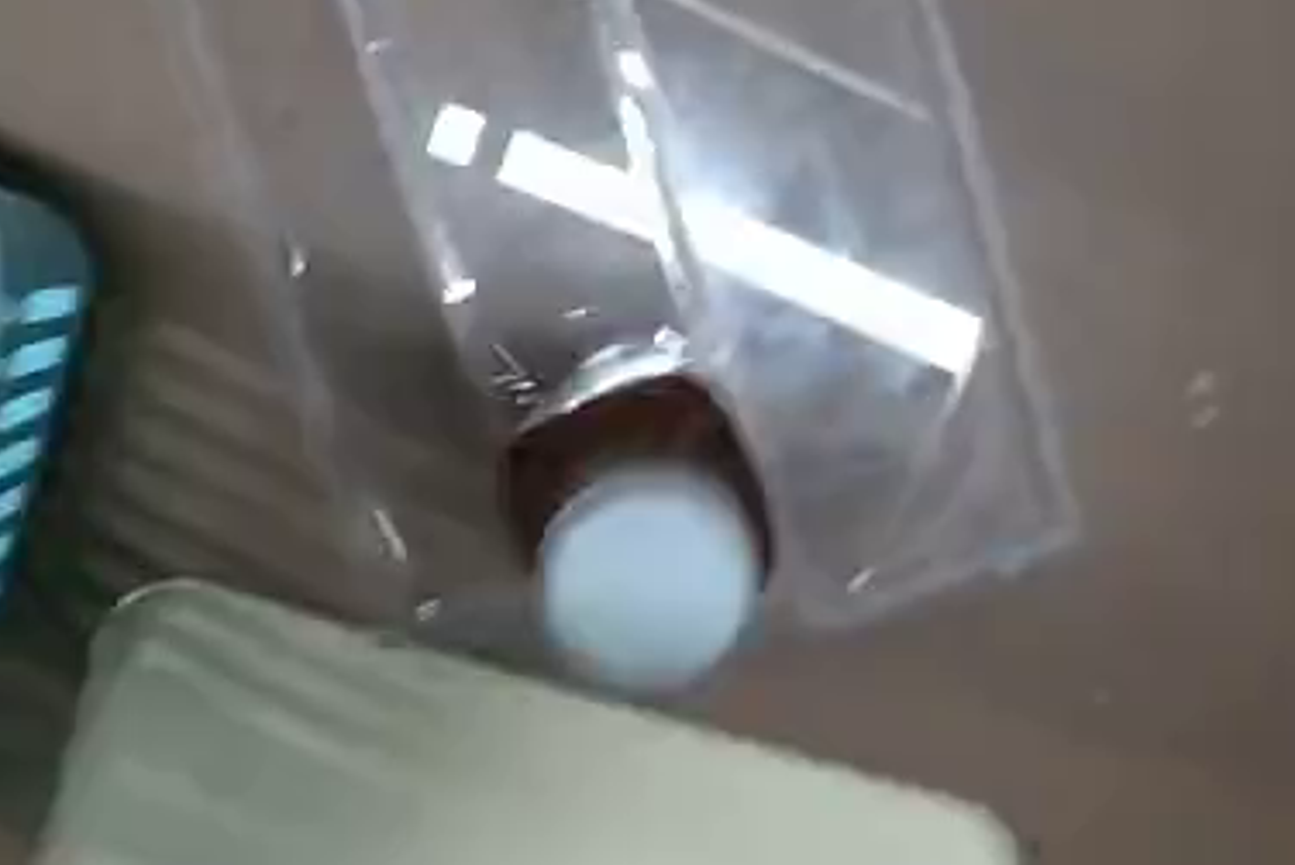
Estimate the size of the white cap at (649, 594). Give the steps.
Actual size ~ 4.1 cm
Endpoints: (649, 466), (649, 690)
Size in the image = 690 - 466 = 224 px
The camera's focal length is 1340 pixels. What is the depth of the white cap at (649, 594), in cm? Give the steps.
Distance from the camera = focal length * actual size / size in the image = 1340 * 4.1 / 224 = 24.5 cm
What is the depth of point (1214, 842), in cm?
55.3
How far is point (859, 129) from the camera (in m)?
0.501
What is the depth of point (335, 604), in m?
0.524
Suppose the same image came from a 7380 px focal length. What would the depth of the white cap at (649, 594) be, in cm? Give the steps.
Distance from the camera = focal length * actual size / size in the image = 7380 * 4.1 / 224 = 135.1 cm
